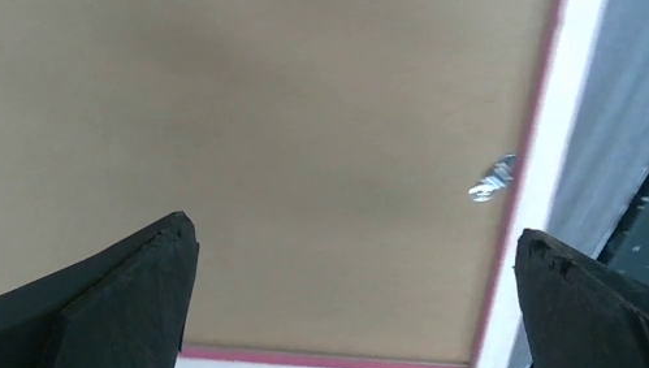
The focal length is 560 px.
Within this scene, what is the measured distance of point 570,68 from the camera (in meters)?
0.204

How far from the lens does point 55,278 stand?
10.4 cm

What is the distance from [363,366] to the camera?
10.58 inches

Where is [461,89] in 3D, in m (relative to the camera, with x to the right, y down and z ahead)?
(0.054, -0.038, 0.218)

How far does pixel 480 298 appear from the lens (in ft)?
0.837

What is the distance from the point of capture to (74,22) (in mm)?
214

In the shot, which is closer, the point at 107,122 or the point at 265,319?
the point at 107,122

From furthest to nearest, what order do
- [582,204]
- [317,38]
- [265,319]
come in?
[265,319] > [582,204] > [317,38]

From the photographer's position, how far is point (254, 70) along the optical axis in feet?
0.719

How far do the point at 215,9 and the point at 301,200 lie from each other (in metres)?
0.085

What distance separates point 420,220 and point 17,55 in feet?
0.566

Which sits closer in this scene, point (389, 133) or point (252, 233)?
point (389, 133)

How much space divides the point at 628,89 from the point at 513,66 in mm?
49

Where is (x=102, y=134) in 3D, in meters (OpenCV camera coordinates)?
(-0.089, -0.020, 0.233)

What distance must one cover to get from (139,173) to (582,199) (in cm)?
18.9

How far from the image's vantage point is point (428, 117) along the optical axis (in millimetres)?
224

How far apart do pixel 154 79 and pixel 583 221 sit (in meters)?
0.191

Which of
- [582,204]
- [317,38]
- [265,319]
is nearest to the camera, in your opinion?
[317,38]

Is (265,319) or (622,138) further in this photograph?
(265,319)

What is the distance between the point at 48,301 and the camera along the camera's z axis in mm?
93

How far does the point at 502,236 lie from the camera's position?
232 millimetres

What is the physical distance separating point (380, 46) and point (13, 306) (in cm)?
15.7

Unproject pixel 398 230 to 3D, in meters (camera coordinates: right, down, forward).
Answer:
(0.033, 0.020, 0.247)
